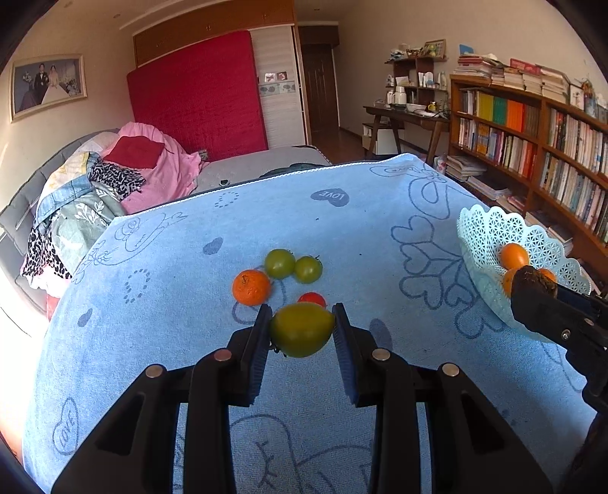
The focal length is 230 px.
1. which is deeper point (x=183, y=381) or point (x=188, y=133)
point (x=188, y=133)
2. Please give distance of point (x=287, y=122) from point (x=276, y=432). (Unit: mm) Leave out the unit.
3480
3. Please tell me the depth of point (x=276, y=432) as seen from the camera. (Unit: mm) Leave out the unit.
136
